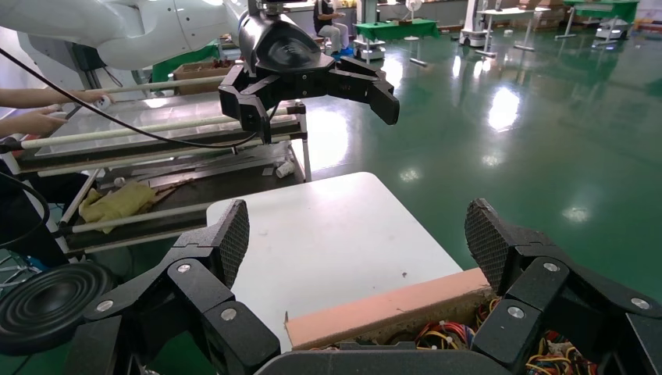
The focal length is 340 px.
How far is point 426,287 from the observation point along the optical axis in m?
0.433

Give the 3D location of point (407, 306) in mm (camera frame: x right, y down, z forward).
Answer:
(88, 137, 405)

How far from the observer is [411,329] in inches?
16.01

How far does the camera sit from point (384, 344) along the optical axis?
1.315ft

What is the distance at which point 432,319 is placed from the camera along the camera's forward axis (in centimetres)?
41.2

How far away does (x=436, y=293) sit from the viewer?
420mm

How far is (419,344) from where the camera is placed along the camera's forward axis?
39.1 cm

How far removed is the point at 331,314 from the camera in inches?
16.11

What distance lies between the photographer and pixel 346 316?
1.319 feet

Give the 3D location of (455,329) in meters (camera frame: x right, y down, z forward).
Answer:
(0.135, 0.152, 0.374)

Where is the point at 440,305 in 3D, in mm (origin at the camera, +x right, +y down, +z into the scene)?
(130, 137, 409)

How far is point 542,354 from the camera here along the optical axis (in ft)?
1.229
